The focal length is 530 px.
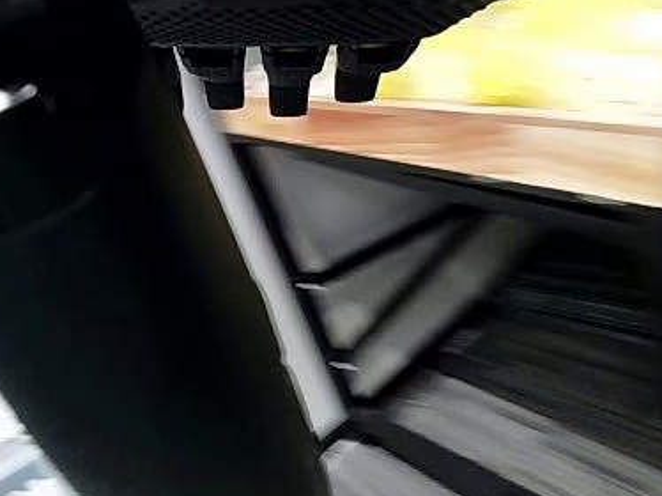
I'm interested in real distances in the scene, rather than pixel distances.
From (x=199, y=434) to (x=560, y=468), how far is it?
981 millimetres

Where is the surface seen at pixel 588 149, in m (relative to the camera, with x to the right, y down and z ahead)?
(0.190, -0.075, 0.430)

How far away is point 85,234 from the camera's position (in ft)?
0.177

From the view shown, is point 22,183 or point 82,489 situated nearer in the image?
point 22,183

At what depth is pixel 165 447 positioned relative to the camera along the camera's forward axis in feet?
0.239

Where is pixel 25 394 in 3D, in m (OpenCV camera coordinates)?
(-0.038, 0.018, 0.063)

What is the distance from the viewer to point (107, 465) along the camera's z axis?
72mm

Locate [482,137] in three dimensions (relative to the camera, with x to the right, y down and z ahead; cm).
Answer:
(13.0, -9.8, 48.4)

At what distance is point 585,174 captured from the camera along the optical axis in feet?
1.448

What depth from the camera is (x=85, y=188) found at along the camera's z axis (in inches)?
2.06

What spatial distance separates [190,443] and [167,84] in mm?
48

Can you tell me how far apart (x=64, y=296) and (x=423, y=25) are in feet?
0.196

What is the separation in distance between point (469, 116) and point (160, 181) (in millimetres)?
460

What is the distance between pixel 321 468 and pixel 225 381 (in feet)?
0.124

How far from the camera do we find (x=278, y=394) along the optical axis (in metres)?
0.083

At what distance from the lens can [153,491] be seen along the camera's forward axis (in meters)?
0.077

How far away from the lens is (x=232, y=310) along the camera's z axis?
7.1cm

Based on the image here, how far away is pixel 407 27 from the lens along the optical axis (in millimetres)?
77

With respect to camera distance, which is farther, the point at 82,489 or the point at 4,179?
the point at 82,489

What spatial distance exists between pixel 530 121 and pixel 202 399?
435mm
